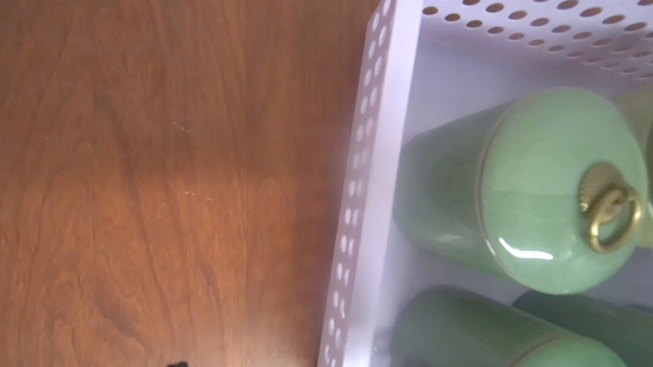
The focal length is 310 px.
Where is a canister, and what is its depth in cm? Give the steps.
Position in the image: (521, 186)
Edge pixels: (501, 275), (542, 91)
Size in the image = sqrt((542 - 501)**2 + (275 - 91)**2) = 189 px
Real size ~ 7.1 cm
Depth = focal length * real size / size in the image = 310 * 7.1 / 189 = 11.6 cm
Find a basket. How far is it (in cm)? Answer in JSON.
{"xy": [521, 6], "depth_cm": 16.4}
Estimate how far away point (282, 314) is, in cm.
19.6
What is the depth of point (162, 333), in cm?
18.5
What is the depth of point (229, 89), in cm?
18.8
